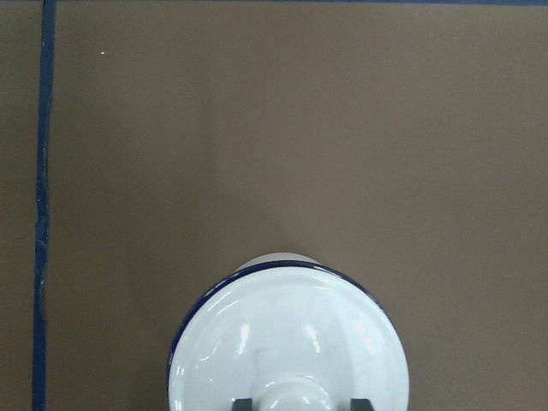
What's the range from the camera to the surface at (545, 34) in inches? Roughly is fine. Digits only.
11

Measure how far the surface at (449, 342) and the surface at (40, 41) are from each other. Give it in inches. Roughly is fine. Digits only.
14

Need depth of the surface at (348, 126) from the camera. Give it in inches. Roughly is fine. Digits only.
11

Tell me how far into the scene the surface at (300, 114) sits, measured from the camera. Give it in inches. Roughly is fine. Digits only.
11

